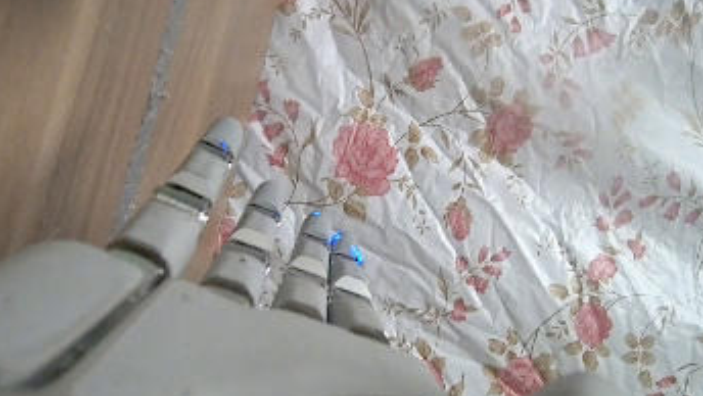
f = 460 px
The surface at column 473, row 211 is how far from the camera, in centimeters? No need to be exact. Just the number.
53
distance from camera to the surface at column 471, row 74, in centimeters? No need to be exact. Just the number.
53
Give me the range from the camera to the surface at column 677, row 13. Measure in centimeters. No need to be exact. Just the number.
54
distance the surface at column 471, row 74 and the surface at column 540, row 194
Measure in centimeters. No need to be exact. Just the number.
16
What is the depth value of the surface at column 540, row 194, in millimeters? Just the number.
540
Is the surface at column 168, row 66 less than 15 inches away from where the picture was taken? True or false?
True
